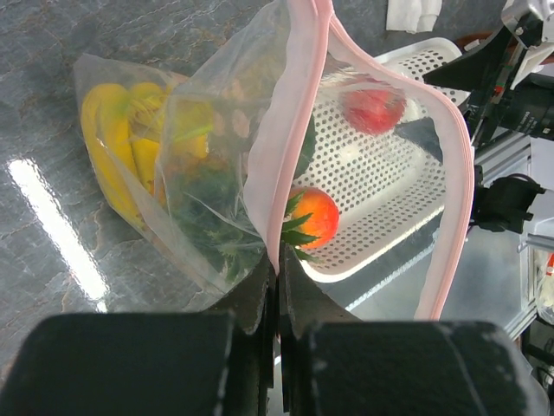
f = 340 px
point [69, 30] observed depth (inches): 12
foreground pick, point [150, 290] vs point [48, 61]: point [48, 61]
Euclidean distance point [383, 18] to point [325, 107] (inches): 7
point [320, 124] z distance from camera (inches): 19
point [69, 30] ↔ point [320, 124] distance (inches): 12
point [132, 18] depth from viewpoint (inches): 13
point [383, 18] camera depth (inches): 20
